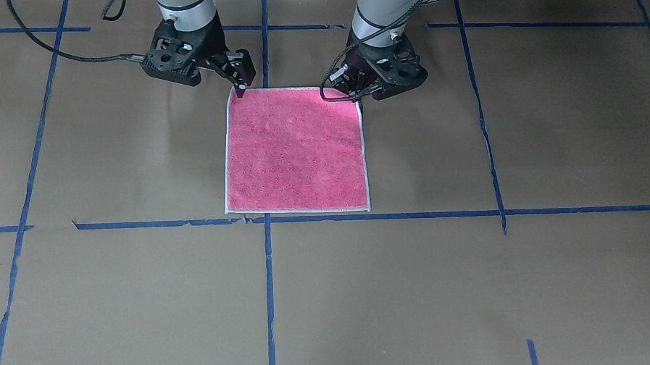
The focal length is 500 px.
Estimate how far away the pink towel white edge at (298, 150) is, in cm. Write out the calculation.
Physical span ≈ 23.6 cm
Endpoints: (298, 87), (298, 213)
Apparent span = 213 - 87 = 126 px
Distance = focal length · physical span / apparent span = 500 · 23.6 / 126 = 93.7 cm
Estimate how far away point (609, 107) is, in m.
0.96
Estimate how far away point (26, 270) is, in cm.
78.3
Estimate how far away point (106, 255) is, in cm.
80.1
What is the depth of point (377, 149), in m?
0.89
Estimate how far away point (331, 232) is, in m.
0.83
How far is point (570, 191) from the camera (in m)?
0.88
